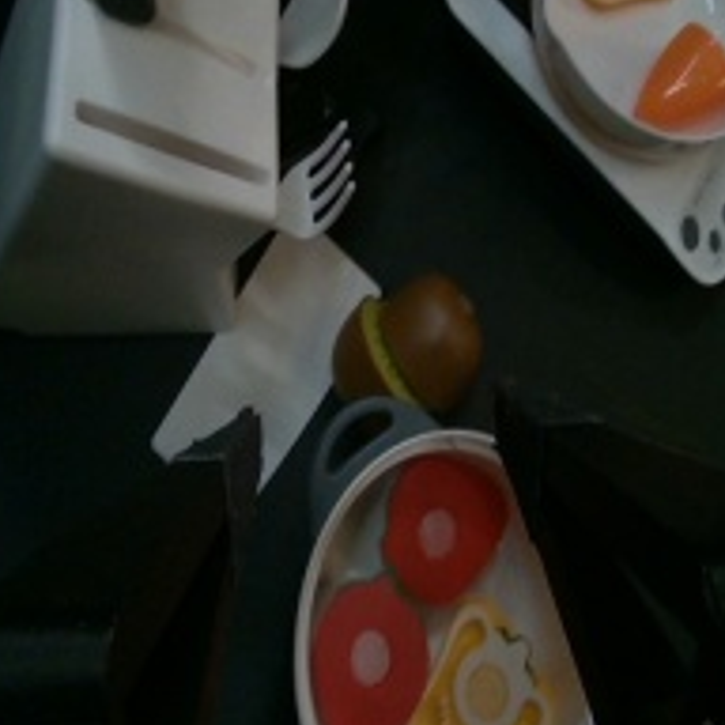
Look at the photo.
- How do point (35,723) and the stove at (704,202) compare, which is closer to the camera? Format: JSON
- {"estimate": "point (35,723)"}
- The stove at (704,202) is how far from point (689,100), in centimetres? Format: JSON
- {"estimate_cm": 3.7}
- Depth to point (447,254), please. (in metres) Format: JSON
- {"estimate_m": 0.276}
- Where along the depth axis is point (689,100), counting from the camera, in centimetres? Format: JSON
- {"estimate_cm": 25.2}
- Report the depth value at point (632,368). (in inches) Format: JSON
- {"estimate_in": 11.0}
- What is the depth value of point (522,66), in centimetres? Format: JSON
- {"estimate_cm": 26.0}
